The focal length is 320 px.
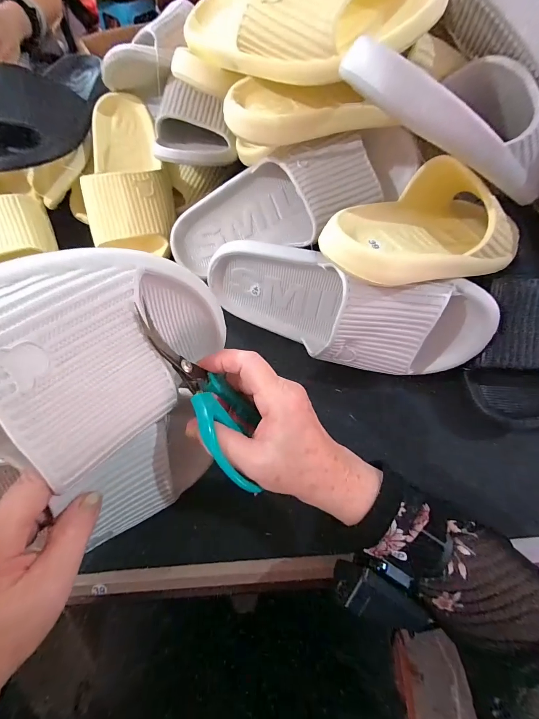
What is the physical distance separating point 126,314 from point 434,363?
0.948 ft

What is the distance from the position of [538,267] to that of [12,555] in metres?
0.519

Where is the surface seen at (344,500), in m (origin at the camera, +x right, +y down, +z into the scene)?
(0.053, 0.101, 0.231)

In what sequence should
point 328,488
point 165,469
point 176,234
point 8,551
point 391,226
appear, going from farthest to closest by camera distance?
point 176,234 > point 391,226 > point 165,469 > point 328,488 > point 8,551

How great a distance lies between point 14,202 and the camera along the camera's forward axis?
419mm

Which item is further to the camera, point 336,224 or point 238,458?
point 336,224

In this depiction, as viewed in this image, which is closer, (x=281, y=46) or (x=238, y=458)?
(x=238, y=458)

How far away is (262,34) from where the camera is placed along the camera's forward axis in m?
0.269

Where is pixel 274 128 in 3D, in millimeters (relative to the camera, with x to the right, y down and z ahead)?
(4, -209, 293)

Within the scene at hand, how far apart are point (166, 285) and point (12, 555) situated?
0.566ft

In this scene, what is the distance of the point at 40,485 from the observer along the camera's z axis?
17.4 cm

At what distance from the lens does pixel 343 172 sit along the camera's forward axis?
324 millimetres

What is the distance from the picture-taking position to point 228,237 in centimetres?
38.9

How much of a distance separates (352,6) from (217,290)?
27.8cm

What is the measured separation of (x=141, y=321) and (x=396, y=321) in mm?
214

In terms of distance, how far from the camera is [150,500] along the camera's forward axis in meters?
0.260

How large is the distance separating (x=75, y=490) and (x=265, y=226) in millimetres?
318

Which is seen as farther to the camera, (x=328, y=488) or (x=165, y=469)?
(x=165, y=469)

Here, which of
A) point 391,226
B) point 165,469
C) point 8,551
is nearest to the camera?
point 8,551

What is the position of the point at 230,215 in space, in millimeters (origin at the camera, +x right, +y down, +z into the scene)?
(-46, -170, 384)

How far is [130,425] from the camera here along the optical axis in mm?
204

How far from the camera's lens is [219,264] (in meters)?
0.361

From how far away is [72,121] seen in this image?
17.50 inches
